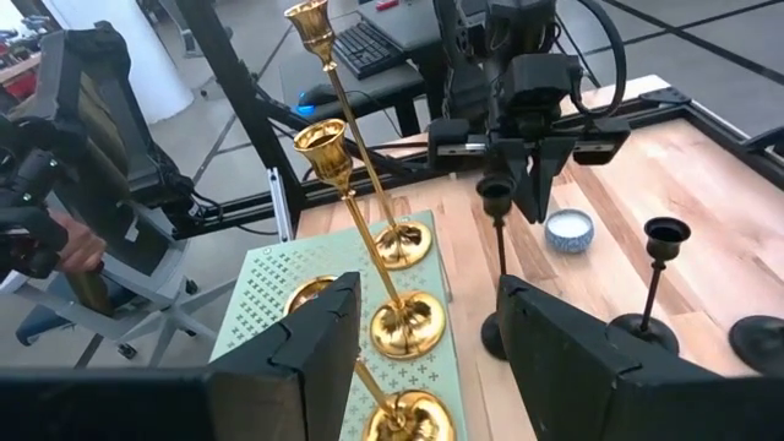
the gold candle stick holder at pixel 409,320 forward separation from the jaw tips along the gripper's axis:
18 cm
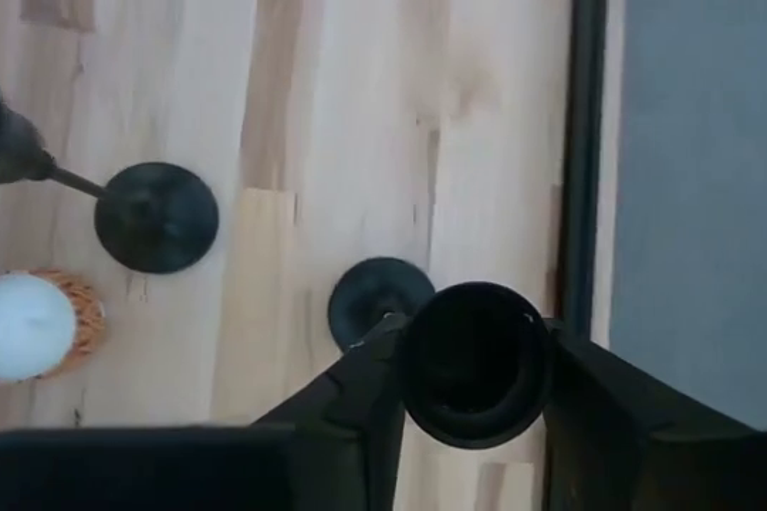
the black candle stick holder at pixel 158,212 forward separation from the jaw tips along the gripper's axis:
16 cm
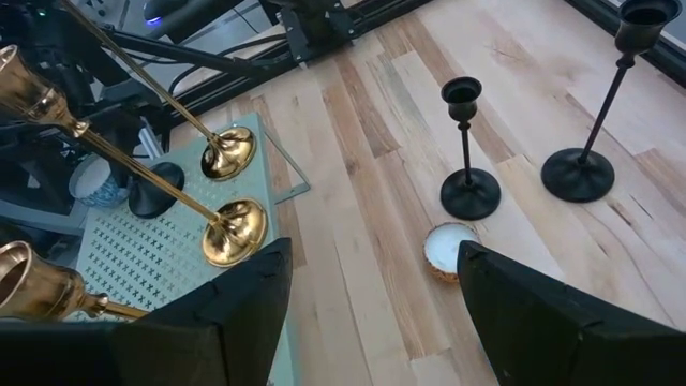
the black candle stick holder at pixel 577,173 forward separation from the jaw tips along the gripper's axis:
26 cm
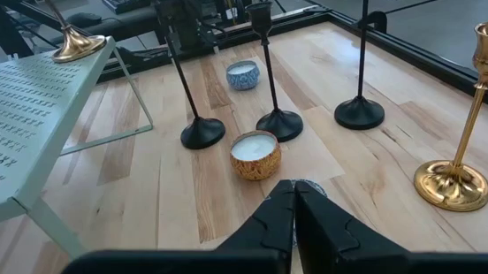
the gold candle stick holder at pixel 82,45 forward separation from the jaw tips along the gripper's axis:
26 cm
